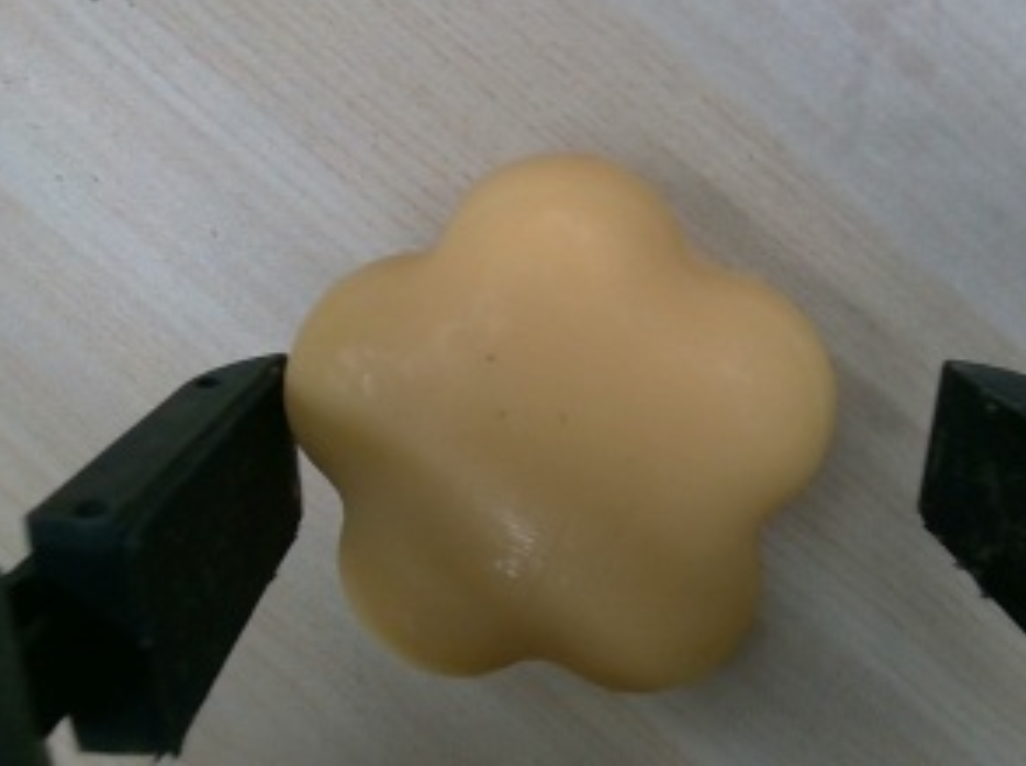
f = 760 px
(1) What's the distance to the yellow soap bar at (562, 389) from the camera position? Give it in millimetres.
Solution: ~80 millimetres.
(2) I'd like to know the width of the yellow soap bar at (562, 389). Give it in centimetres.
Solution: ~5.9 centimetres.
